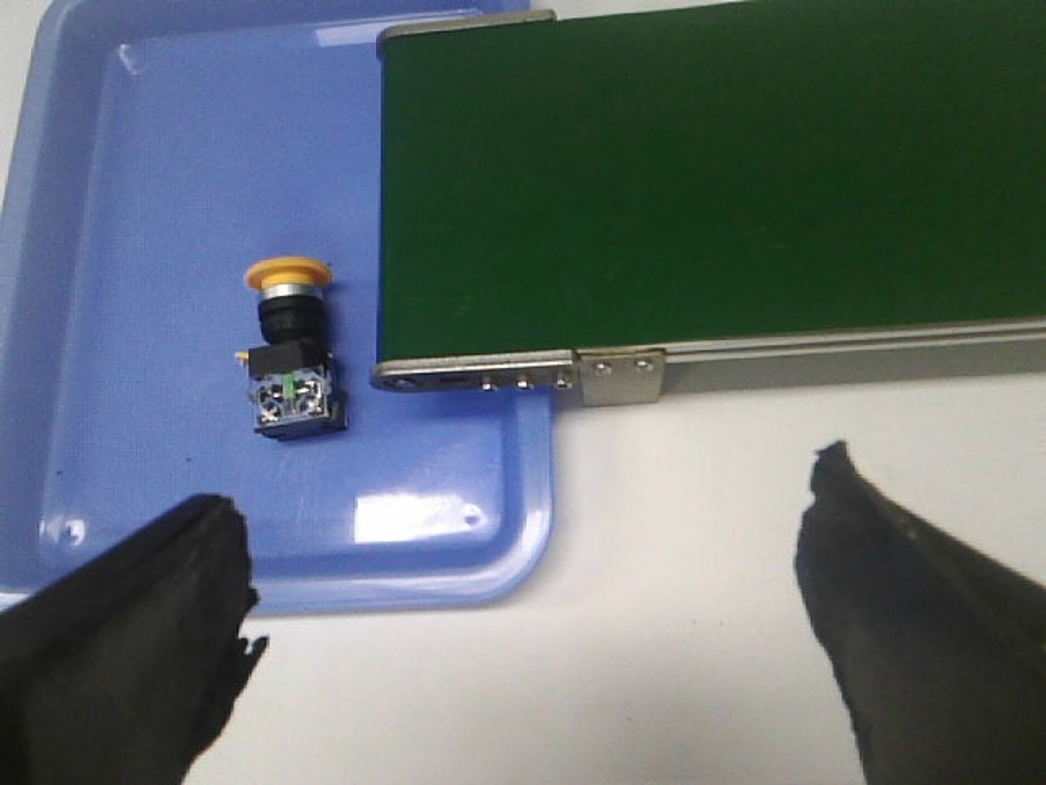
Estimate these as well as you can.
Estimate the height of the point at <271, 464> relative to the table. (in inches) 0.0
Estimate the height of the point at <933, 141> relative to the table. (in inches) 2.9
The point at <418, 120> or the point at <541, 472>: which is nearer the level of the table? point at <541, 472>
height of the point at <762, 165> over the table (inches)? 2.8
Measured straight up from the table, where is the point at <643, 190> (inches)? 2.8
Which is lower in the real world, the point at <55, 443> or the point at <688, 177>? point at <55, 443>
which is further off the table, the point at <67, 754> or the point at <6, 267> point at <67, 754>
